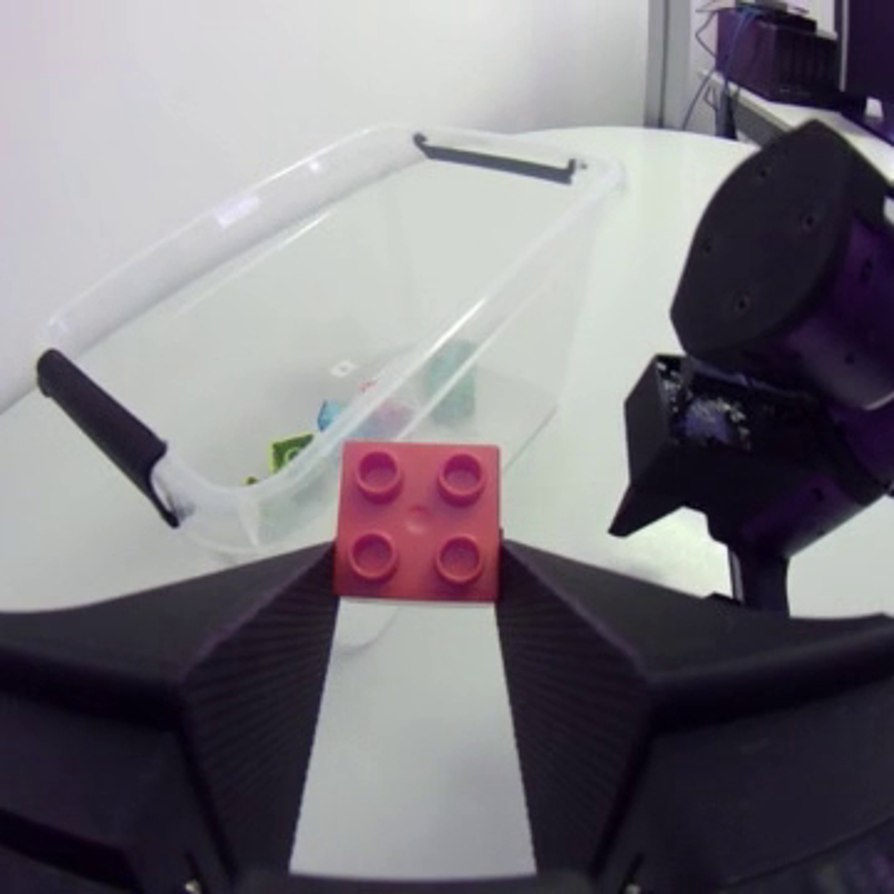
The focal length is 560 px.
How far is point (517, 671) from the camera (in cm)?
8.5
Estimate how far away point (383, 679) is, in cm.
27.3
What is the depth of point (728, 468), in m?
0.161
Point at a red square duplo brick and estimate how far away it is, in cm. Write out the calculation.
Position in the image: (418, 517)
Edge pixels: (336, 519), (498, 524)
Apparent span = sqrt((498 - 336)^2 + (524 - 519)^2) = 162 px
Actual span ≈ 3.0 cm
Distance from the camera = focal length * actual span / apparent span = 560 * 3.0 / 162 = 10.4 cm
